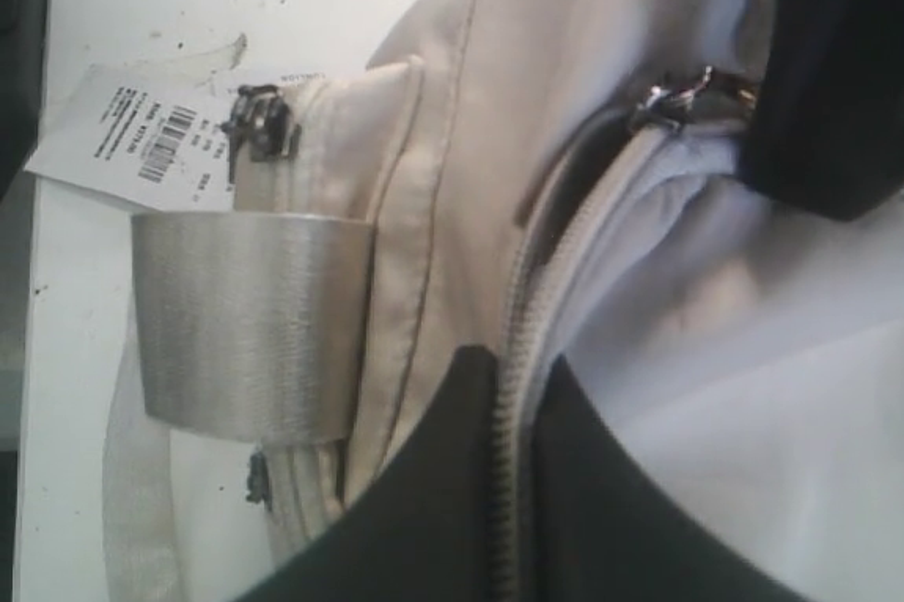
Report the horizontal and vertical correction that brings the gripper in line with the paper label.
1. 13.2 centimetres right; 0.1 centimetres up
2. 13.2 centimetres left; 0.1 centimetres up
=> 2. 13.2 centimetres left; 0.1 centimetres up
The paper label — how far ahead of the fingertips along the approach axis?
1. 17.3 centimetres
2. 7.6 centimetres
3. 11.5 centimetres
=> 1. 17.3 centimetres
